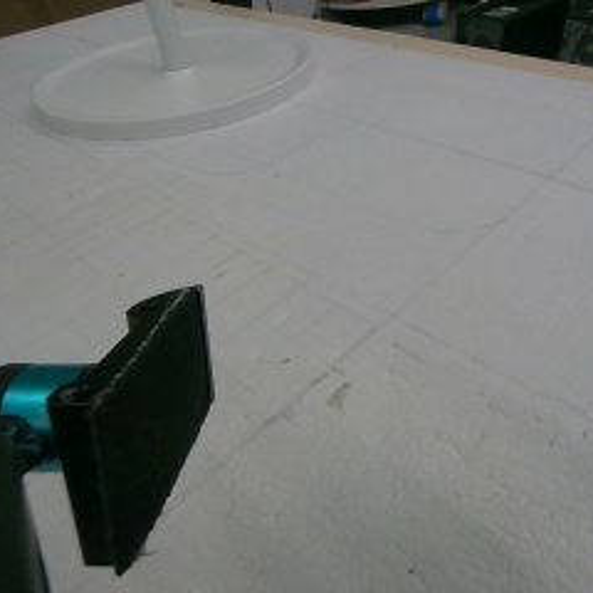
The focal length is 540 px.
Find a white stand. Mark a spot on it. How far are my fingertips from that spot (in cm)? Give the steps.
Where the fingertips would meet: at (397, 327), depth: about 11.2 cm
White stand: at (171, 85), depth: about 38.0 cm
Forward = object depth - fingertip depth = 38.0 - 11.2 = 26.8 cm
Right of the fingertips: about -13.9 cm
Down from the fingertips: about -15.6 cm
Distance = sqrt(forward^2 + right^2 + down^2) = sqrt(26.8^2 + (-13.9)^2 + (-15.6)^2) = 34.0 cm
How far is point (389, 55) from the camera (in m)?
0.43
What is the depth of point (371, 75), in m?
0.39
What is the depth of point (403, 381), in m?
0.17
